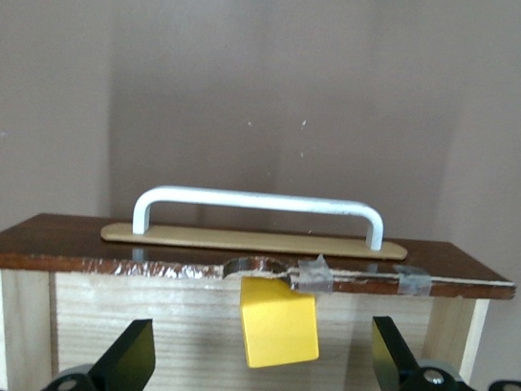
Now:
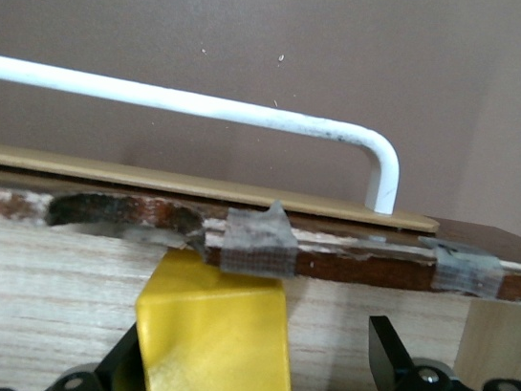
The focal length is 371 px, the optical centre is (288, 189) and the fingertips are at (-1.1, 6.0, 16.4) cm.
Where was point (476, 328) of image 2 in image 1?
[438, 305]
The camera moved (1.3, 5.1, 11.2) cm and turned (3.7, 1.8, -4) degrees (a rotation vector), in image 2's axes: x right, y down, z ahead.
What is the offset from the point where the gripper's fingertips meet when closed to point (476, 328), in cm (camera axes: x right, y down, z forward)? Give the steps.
Same point in image 1: (438, 305)
Lens distortion: small
Corrected for the turn = (438, 305) rotated by (-3.7, -1.8, 4) degrees = (419, 340)
Shift in x = 419 - 476 = -57 px
Pixels from centre = 419 - 288 = 131 px
Depth = (focal length * move right - pixels from centre * move ahead) / shift = (371 * 1.3 - 131 * 11.2) / (-57) = (482.3 - 1467.2) / (-57) = -984.9 / (-57) = 17.3 cm
Right of the camera = (x - centre x) * depth / focal length = (476 - 288) * 17.3 / 371 = 8.8 cm
Down from the camera = (y - centre y) * depth / focal length = (328 - 189) * 17.3 / 371 = 6.5 cm
From the fingertips = (right, down, depth) - fingertips = (8.8, 6.5, 17.3) - (-1.1, 6.0, 16.4) = (9.9, 0.5, 0.9) cm
Between the fingers? no
